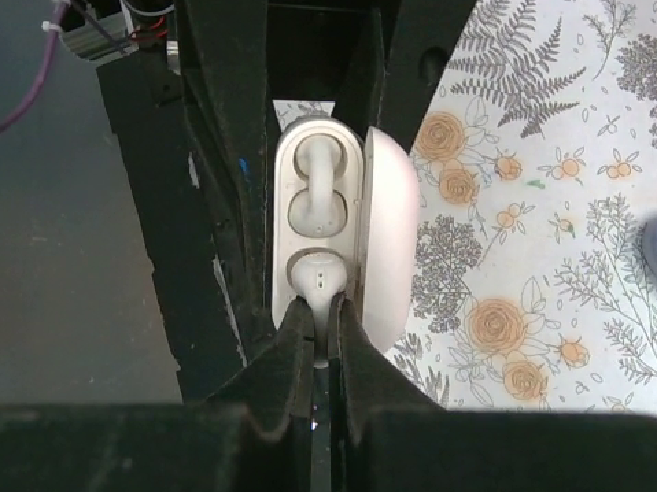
**camera distance: pixel 443,289 less than the white oval charging case @ 309,202? Yes or no?**
no

**camera distance: pixel 366,254 less than pixel 526,76? Yes or no?**
yes

**Could you estimate how far pixel 494,363 is from the camera in inches? A rough figure will do.**
15

**Estimate the distance between the camera and pixel 637,232. Measure in inches. A rough figure will do.**
15

**Tell me how far into the scene pixel 574,58 sits, measured from the camera. Measure in inches. A rough figure will do.**
16

**Along the viewing direction, how far away is pixel 469,385 in inches? A rough figure will do.**
15

